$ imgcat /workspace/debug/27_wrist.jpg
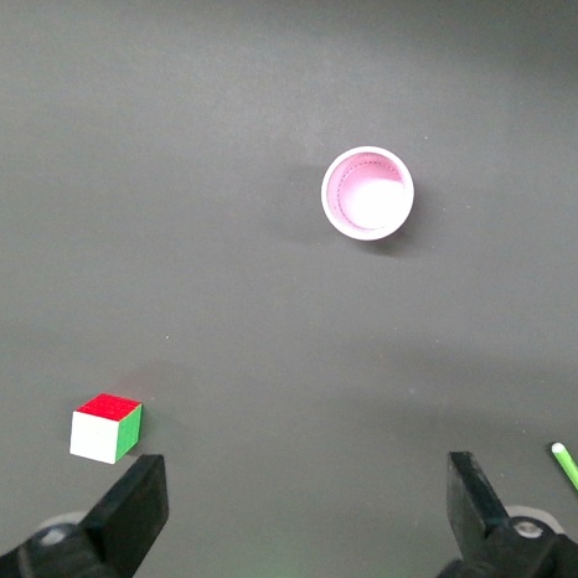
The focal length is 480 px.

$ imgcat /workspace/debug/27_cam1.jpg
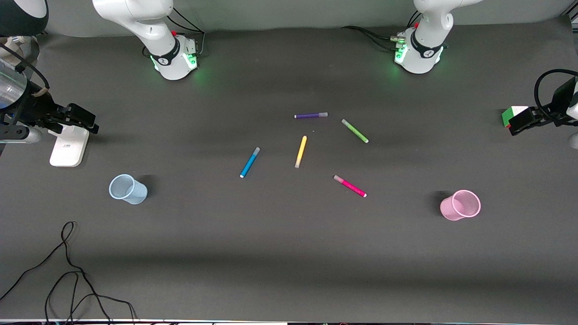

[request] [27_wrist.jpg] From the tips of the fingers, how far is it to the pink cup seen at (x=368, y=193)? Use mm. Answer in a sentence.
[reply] That's about 428 mm.
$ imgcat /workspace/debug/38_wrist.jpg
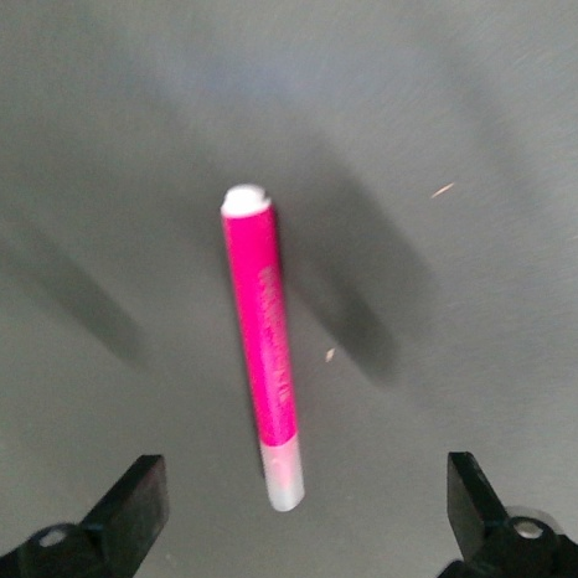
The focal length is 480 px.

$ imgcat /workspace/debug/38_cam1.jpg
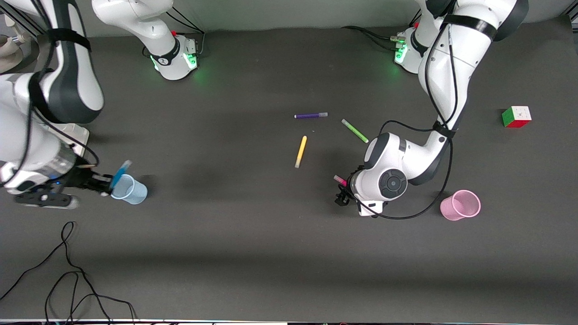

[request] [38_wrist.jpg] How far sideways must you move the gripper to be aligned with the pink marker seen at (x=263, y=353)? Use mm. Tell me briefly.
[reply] Just about 15 mm to the left.
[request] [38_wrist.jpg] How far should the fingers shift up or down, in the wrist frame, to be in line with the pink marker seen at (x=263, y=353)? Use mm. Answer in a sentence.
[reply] The pink marker seen at (x=263, y=353) is 45 mm up.
